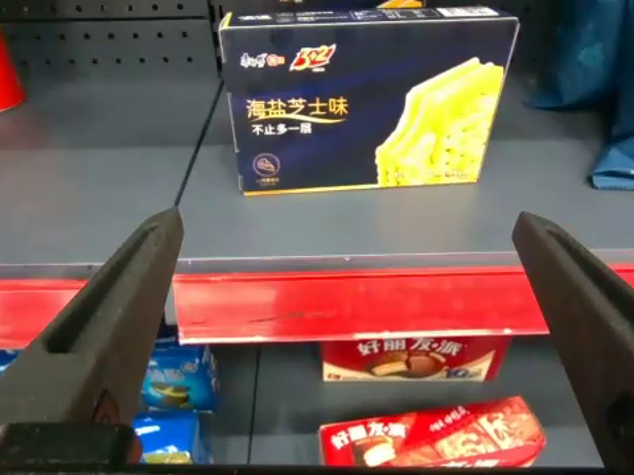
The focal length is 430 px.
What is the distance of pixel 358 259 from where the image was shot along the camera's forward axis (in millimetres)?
236

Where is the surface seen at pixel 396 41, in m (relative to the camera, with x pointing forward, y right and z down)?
(0.228, 0.042, -0.104)

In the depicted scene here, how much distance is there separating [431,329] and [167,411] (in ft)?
1.173

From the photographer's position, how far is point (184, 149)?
0.333 metres

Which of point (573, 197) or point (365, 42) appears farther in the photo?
point (573, 197)

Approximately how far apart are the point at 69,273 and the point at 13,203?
0.085 m

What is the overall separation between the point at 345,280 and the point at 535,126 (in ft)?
0.778

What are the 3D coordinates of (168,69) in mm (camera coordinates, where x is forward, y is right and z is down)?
(443, -153, -173)

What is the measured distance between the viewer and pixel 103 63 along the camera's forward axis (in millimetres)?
441

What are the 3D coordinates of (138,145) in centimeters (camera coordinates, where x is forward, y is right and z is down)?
(33.7, -14.0, -7.2)

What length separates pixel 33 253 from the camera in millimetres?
246

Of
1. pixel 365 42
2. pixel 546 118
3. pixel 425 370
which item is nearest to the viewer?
pixel 365 42

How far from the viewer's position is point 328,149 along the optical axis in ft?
0.868

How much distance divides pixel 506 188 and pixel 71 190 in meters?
0.292

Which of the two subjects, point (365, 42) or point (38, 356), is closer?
point (38, 356)

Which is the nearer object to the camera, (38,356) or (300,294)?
(38,356)

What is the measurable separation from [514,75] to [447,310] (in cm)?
31.8

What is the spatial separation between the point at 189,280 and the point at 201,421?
0.423 meters

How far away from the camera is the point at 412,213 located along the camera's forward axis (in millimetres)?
265

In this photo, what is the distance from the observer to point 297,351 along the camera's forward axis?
0.659 m

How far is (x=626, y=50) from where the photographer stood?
1.030 feet

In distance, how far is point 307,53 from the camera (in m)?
0.228

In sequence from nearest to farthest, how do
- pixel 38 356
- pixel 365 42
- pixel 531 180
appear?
1. pixel 38 356
2. pixel 365 42
3. pixel 531 180
